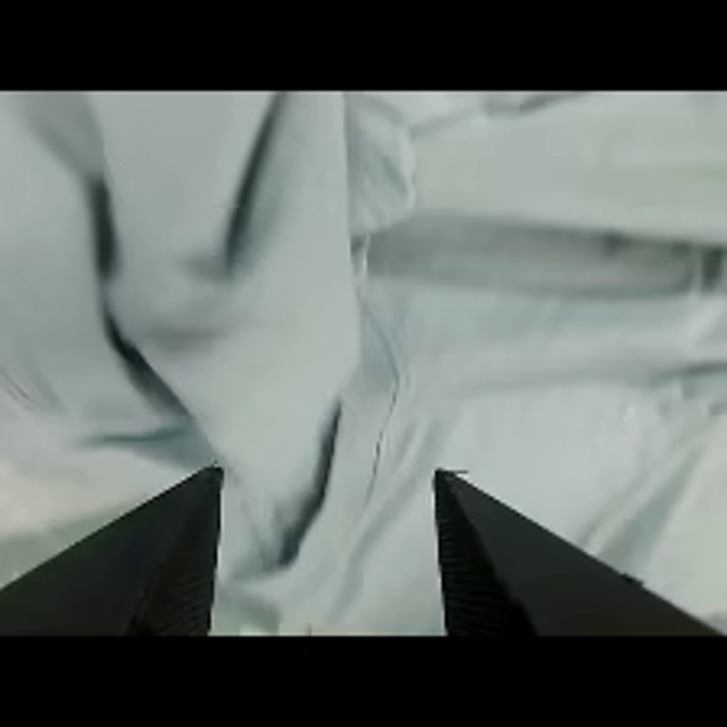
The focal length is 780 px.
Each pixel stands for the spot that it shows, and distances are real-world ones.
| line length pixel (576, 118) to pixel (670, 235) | 8 centimeters. |
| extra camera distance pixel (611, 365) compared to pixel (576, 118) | 5 centimeters. |
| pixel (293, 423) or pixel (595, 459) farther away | Pixel (595, 459). |
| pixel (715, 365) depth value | 40 centimeters. |
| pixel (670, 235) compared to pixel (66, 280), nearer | Pixel (66, 280). |
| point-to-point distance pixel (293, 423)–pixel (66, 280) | 10 centimeters. |
